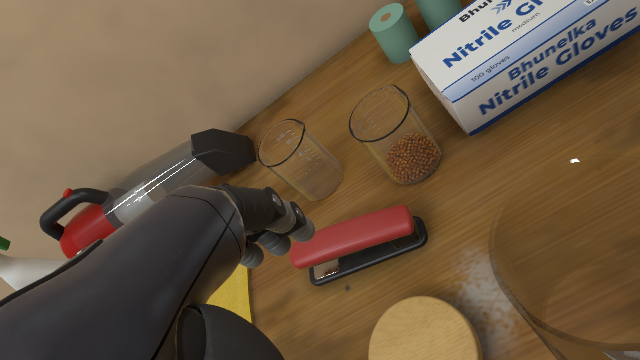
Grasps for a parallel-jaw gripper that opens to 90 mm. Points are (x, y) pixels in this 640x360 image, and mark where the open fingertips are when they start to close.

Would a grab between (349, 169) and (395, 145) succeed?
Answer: No

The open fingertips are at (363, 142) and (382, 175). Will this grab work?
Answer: Yes

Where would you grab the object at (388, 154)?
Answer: [[366, 166], [432, 125]]

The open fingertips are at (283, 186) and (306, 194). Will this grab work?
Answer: No

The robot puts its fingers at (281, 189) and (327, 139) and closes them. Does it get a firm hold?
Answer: Yes

